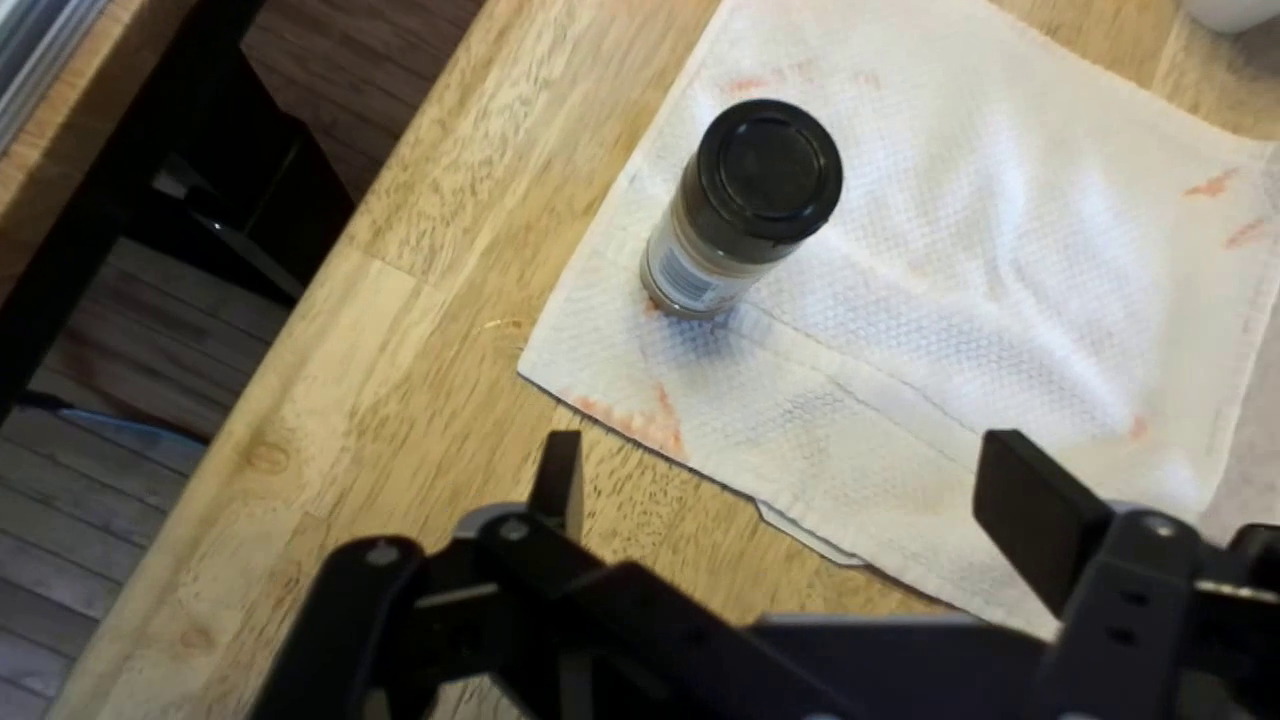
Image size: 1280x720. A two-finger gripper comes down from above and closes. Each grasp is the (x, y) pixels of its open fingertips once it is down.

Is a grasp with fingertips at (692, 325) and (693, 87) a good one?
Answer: Yes

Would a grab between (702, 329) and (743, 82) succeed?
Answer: Yes

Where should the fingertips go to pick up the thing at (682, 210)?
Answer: [[660, 143], [818, 271]]

